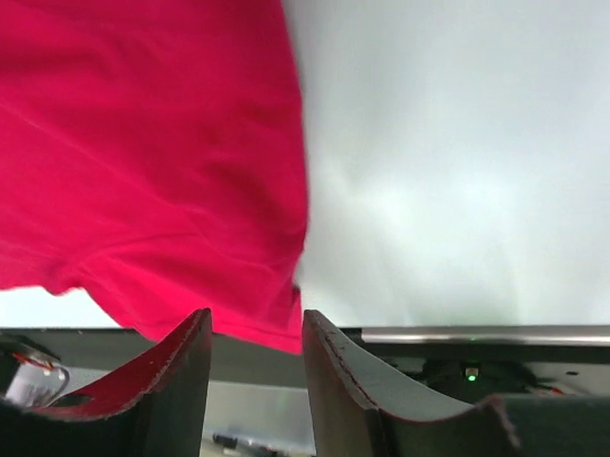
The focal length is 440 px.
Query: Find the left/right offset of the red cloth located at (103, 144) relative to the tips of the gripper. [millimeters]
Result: Measured sideways from the fingers, the position of the red cloth located at (103, 144) is 65 mm left.
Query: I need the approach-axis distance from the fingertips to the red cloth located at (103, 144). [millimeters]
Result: To be level with the red cloth located at (103, 144), the gripper must still advance 79 mm.
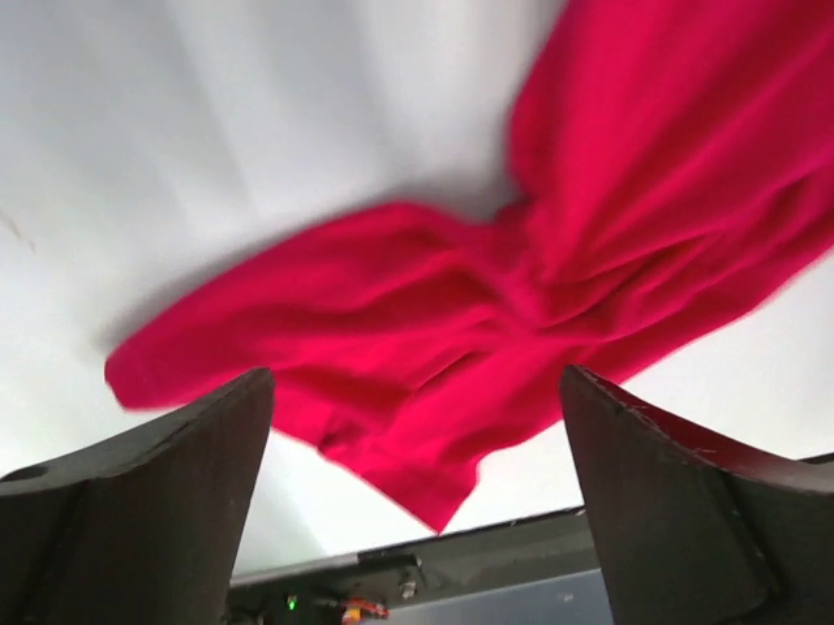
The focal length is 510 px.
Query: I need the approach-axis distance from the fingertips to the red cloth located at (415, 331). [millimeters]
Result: To be level with the red cloth located at (415, 331), the gripper must still advance 44 mm.
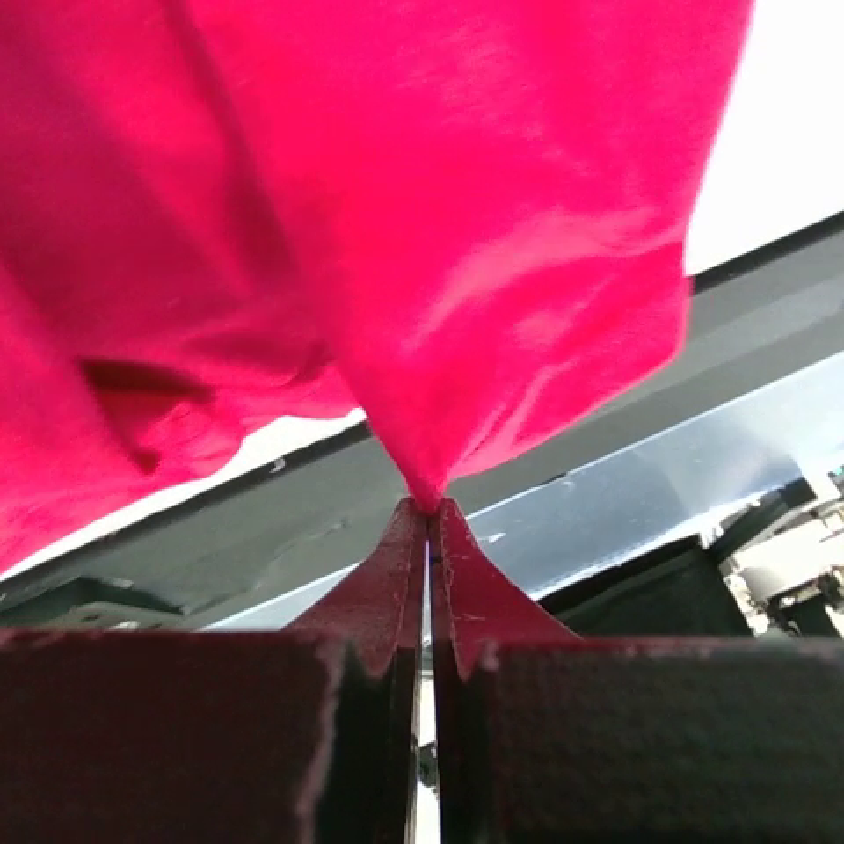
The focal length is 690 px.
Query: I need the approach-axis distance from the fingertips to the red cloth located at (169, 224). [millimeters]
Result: To be level with the red cloth located at (169, 224), the gripper must still advance 14 mm.
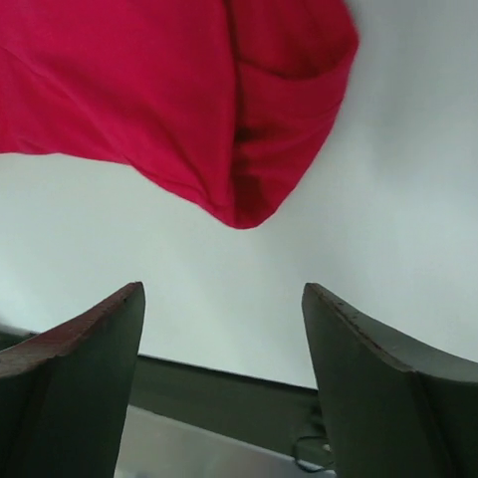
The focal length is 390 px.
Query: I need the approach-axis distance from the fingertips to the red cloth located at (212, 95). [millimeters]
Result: To be level with the red cloth located at (212, 95), the gripper must still advance 97 mm.
